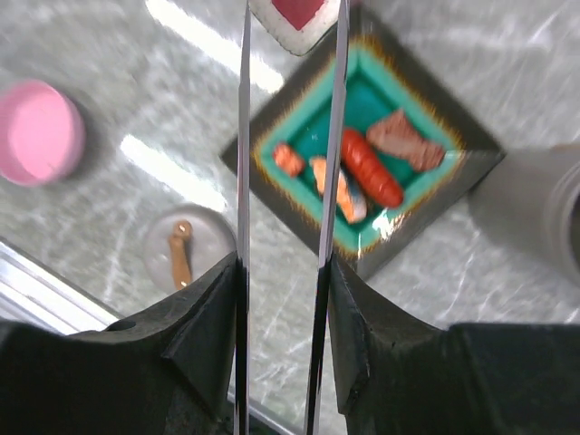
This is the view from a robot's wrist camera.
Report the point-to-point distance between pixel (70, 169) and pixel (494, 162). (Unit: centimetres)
Roughly 44.6 cm.
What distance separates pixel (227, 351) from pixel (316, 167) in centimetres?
Roughly 27.0 cm.
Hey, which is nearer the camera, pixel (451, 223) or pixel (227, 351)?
Pixel (227, 351).
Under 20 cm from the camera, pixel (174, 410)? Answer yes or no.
Yes.
